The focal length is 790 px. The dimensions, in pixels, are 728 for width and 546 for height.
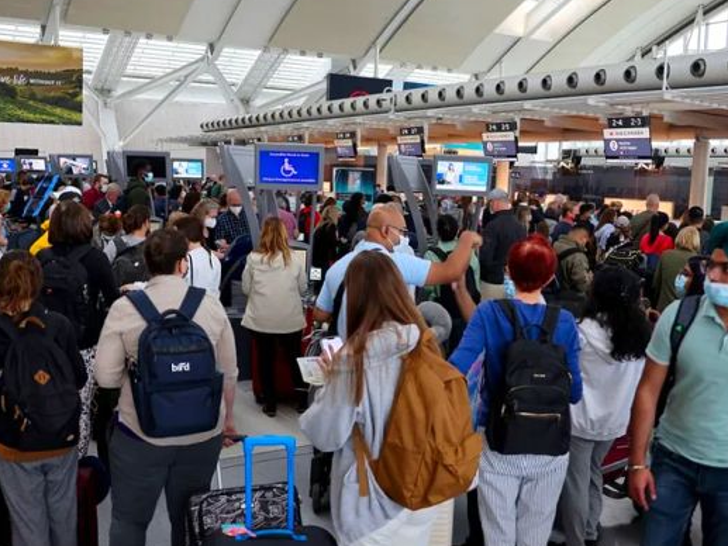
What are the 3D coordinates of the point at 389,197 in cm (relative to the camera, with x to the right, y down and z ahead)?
(28, -82, 853)

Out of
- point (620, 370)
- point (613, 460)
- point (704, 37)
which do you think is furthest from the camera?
point (704, 37)

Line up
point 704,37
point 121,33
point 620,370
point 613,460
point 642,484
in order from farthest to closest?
point 704,37 > point 121,33 > point 613,460 > point 620,370 > point 642,484

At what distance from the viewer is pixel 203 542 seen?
2.30 meters

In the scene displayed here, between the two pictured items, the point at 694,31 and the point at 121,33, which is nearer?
the point at 121,33

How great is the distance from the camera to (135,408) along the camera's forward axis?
2.67m

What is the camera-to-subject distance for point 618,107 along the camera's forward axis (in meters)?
12.6

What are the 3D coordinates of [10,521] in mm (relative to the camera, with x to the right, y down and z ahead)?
(-1390, 978, 3129)

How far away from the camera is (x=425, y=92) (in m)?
15.5

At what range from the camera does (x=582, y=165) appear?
2166 centimetres

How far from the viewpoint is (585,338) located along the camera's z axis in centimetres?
338

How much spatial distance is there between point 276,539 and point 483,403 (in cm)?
96

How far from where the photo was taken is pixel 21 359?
2.70 m

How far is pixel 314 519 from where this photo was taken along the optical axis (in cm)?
386

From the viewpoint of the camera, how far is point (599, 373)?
341 centimetres

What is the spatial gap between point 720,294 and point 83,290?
9.26 ft

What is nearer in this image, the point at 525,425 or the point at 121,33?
the point at 525,425

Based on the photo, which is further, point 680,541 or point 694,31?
point 694,31

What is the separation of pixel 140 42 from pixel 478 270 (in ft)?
88.1

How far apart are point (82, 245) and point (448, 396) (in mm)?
2367

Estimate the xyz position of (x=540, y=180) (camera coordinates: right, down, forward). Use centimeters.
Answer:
(516, -270, 2289)

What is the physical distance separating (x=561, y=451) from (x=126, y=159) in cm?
1149

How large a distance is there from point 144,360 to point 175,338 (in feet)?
0.40
